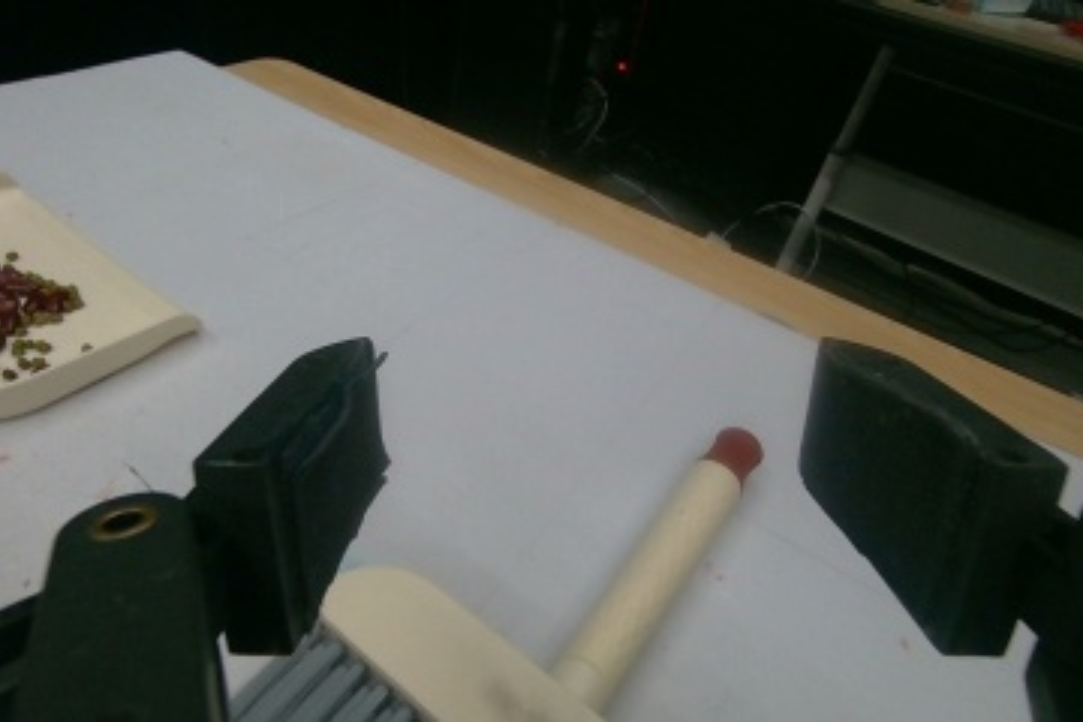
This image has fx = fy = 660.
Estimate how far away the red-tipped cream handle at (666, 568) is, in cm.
24.1
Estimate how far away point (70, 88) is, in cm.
47.7
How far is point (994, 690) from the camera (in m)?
0.239
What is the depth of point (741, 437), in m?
0.281
